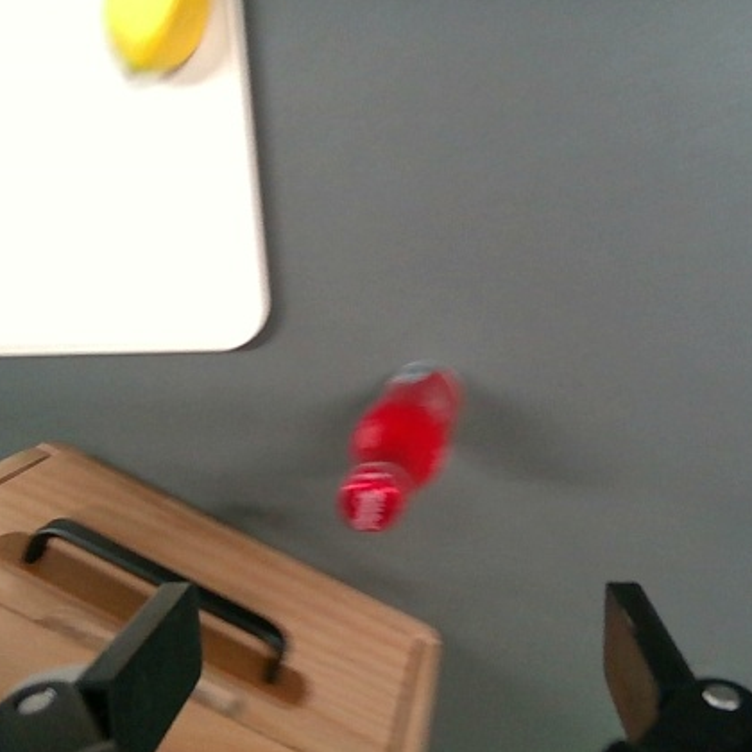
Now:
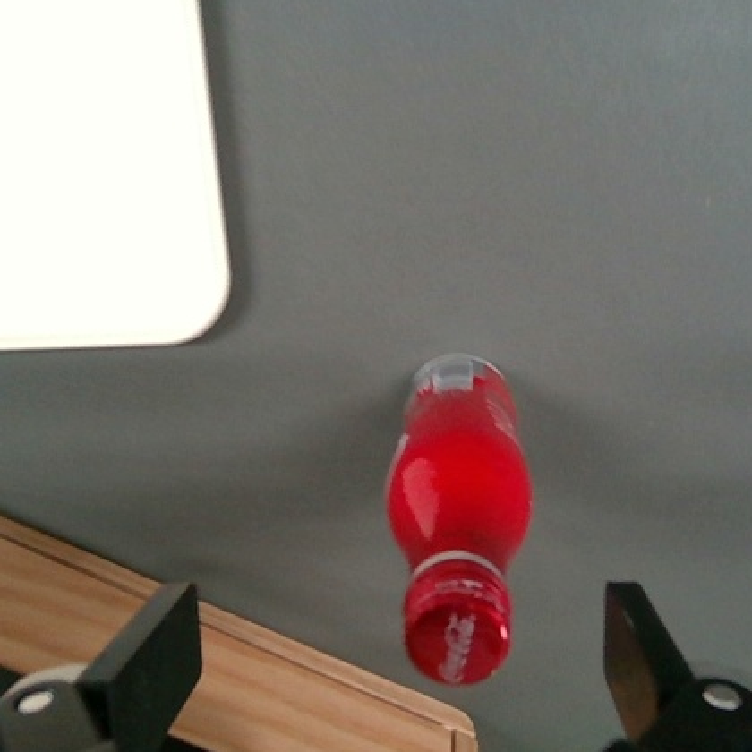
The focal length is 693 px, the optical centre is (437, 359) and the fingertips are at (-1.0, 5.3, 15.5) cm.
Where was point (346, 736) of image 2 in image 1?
[338, 626]
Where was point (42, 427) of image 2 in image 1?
[139, 406]
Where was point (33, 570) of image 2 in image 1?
[133, 502]
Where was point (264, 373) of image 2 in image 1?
[288, 372]
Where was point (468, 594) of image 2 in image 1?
[376, 480]
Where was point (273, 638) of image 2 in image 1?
[291, 562]
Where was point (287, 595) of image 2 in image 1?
[302, 531]
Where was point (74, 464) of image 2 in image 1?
[160, 433]
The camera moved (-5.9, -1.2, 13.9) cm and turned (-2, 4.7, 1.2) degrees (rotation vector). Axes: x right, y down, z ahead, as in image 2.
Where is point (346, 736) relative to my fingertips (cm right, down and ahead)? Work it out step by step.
Same point in image 1: (338, 626)
Lens distortion: small
Corrected for the turn = (338, 626) rotated by (2, -4.7, -1.2) degrees = (286, 605)
Shift in y = 605 - 736 = -131 px
Pixels from centre = 605 - 359 = 246 px
Depth = (focal length × move down - pixels from centre × move ahead) / shift = (693 × (-1.2) - 246 × 13.9) / (-131) = (-831.6 - 3419.4) / (-131) = -4251 / (-131) = 32.5 cm
Right of the camera ≈ -4.3 cm
Down from the camera ≈ 18.0 cm
Offset = (right, down, depth) - fingertips = (-4.3, 18.0, 32.5) - (-1.0, 5.3, 15.5) = (-3.3, 12.7, 17.0) cm
Between the fingers? no
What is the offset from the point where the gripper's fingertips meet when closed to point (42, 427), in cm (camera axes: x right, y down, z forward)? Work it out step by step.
Same point in image 1: (139, 406)
Lens distortion: small
Corrected for the turn = (139, 406) rotated by (2, -4.7, -1.2) degrees = (71, 390)
Shift in y = 390 - 427 = -37 px
Pixels from centre = 390 - 359 = 31 px
Depth = (focal length × move down - pixels from centre × move ahead) / shift = (693 × (-1.2) - 31 × 13.9) / (-37) = (-831.6 - 430.9) / (-37) = -1262.5 / (-37) = 34.1 cm
Right of the camera ≈ -19.7 cm
Down from the camera ≈ 3.4 cm
Offset = (right, down, depth) - fingertips = (-19.7, 3.4, 34.1) - (-1.0, 5.3, 15.5) = (-18.7, -1.9, 18.6) cm
Between the fingers? no
